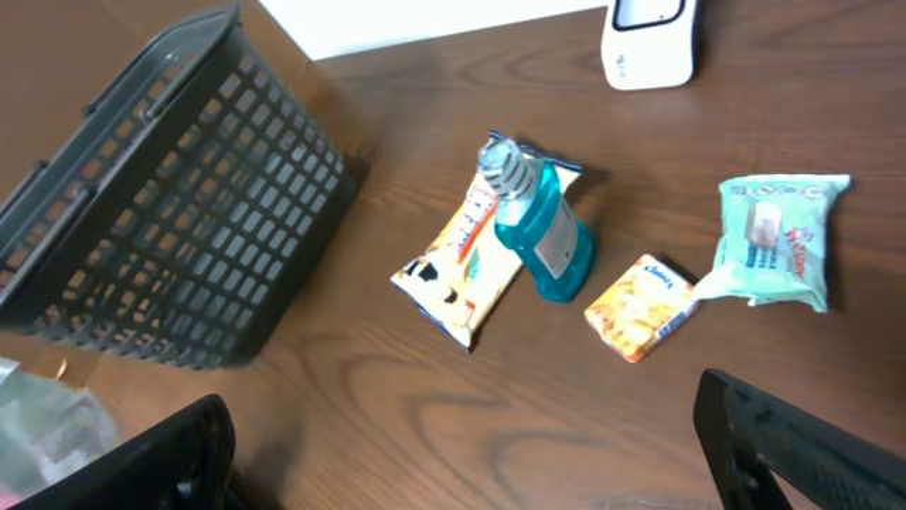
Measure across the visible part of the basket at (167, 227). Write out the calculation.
True span ≈ 34.3 cm
Edges: (74, 343), (288, 93)
Span in the image = √((288 - 74)² + (343 - 93)²) = 329 px
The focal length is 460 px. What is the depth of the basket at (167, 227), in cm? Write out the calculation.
Distance = focal length × true span / span in the image = 460 × 34.3 / 329 = 48.0 cm
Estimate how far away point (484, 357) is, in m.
0.438
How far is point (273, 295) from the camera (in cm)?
60.5
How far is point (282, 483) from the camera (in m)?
0.483
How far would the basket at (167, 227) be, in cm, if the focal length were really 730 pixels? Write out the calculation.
Distance = focal length × true span / span in the image = 730 × 34.3 / 329 = 76.1 cm
